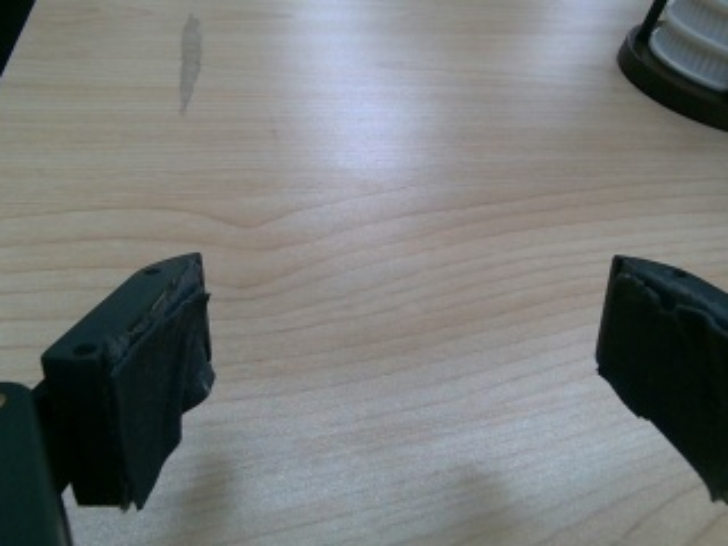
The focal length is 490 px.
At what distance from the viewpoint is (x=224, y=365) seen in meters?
0.125

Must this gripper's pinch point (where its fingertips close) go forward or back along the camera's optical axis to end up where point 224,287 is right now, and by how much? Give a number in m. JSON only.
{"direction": "forward", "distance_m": 0.028}

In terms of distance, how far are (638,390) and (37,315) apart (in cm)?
14.0

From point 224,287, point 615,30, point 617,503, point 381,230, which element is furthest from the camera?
point 615,30

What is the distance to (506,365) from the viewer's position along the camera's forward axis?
0.137 m

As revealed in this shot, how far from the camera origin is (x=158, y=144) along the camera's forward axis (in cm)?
17.8

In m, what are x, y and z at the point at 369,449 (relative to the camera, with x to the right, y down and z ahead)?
(0.001, 0.042, 0.116)

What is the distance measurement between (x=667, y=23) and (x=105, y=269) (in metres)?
0.286

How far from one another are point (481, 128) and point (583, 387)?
0.124 metres

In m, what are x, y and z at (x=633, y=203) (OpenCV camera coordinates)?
(0.105, -0.027, 0.194)

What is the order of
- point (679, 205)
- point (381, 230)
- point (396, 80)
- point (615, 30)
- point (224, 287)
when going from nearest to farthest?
point (224, 287), point (381, 230), point (679, 205), point (396, 80), point (615, 30)

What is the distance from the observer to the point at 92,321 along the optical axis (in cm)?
6.9

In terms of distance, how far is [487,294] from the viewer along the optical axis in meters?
0.153

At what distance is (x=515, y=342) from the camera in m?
0.143

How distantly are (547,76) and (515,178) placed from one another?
0.098m

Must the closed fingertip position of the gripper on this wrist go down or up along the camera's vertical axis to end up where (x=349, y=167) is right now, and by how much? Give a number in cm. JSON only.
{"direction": "up", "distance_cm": 4.6}

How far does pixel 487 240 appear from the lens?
169 millimetres

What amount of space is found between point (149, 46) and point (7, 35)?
3.734 feet

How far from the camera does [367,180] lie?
181 millimetres

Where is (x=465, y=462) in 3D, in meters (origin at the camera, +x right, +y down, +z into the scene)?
(0.024, 0.045, 0.117)

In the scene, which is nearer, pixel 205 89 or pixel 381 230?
pixel 381 230

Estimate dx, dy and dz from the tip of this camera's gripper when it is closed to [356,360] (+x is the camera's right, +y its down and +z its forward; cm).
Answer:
(-1.0, 1.7, 1.9)

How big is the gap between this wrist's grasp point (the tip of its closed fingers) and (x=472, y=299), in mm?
46

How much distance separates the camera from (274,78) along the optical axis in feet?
0.720

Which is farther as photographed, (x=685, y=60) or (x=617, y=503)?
(x=685, y=60)

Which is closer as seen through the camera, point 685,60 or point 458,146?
point 458,146

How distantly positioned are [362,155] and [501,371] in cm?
9.9
